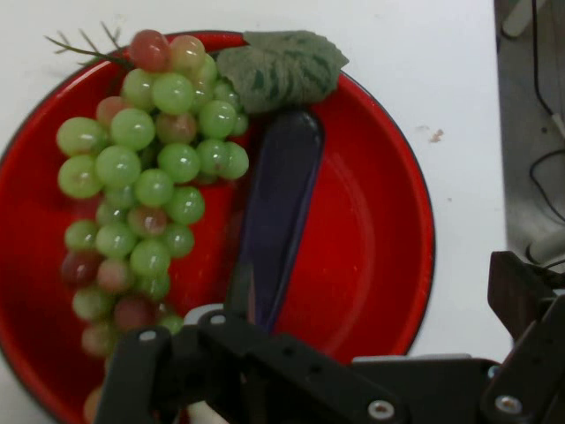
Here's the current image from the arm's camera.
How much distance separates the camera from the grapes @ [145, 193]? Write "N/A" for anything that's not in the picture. Roughly 254 mm
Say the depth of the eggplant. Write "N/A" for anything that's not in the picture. Roughly 295 mm
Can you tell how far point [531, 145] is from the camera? Roughly 1020 mm
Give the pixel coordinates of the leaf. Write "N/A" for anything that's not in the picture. [278, 69]
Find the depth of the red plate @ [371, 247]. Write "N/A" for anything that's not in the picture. Roughly 324 mm
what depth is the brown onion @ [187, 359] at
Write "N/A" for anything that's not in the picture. N/A
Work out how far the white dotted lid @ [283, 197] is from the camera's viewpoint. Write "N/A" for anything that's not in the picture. N/A
